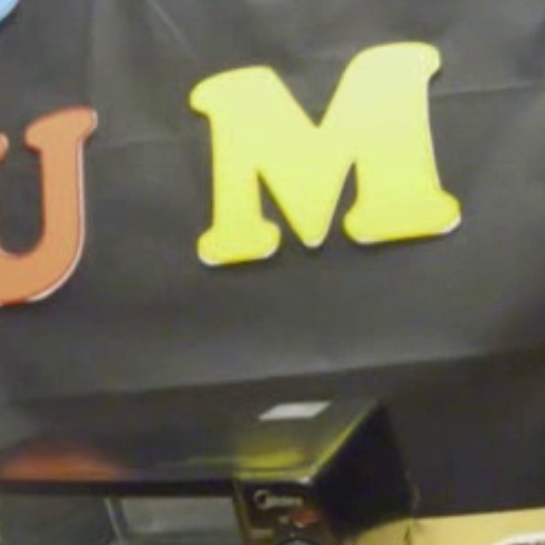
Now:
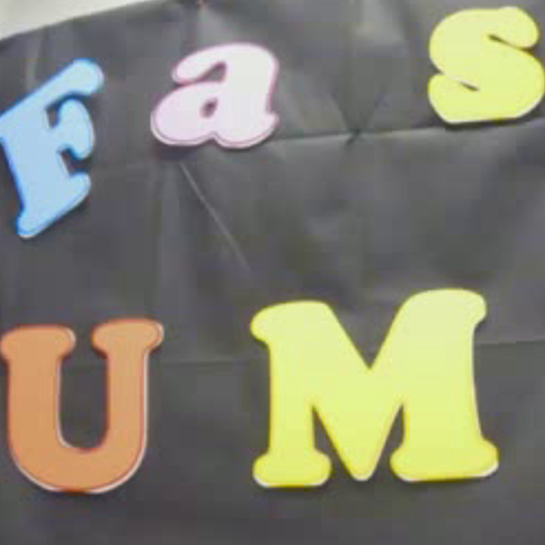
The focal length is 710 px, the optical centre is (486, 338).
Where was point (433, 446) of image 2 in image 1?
[389, 203]
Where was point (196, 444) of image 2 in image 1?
[136, 229]
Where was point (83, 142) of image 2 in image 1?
out of view
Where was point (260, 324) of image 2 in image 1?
[199, 96]
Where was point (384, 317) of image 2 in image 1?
[331, 75]
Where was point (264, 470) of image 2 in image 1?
[209, 247]
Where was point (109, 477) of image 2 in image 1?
[48, 280]
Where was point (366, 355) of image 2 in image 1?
[313, 114]
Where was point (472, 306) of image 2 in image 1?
[426, 58]
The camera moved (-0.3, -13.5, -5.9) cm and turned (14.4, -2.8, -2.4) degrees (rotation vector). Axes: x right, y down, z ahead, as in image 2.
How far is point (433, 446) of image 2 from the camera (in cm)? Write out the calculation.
In image 1: (389, 203)
Lens distortion: too large to triangulate
Depth: about 97.3 cm
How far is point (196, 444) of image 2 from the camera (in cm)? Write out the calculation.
In image 1: (136, 229)
Lens distortion: too large to triangulate
Depth: about 97.2 cm
